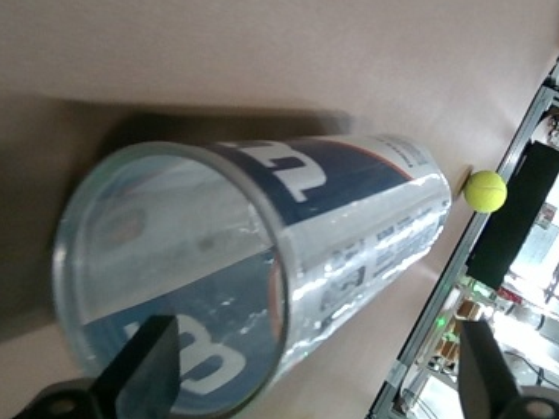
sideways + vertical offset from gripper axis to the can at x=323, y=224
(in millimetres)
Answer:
The sideways and vertical offset from the gripper's axis to the can at x=323, y=224 is 1mm to the right and 38mm up.
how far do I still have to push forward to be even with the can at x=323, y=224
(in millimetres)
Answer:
Along the gripper's pointing direction, the can at x=323, y=224 lies ahead of the fingertips by 7mm.
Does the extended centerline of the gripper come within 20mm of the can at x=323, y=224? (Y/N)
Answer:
N
